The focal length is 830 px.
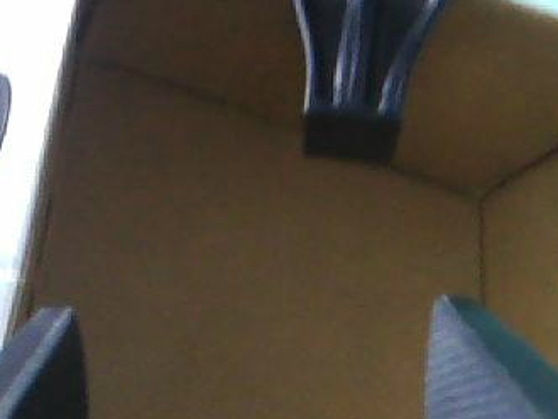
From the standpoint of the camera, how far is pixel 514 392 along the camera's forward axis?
0.302 ft

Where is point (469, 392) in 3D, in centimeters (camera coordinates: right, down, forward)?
(2.2, 2.1, 10.2)

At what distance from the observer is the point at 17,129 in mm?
3244

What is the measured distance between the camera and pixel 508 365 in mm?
98

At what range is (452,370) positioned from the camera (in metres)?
0.11

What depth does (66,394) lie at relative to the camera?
0.11m

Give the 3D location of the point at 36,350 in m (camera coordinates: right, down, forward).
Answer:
(-0.029, 0.017, 0.101)

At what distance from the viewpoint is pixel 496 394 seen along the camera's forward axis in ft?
0.31

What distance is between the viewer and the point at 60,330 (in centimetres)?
10.7

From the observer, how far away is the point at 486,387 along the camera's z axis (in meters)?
0.10

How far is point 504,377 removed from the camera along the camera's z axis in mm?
95
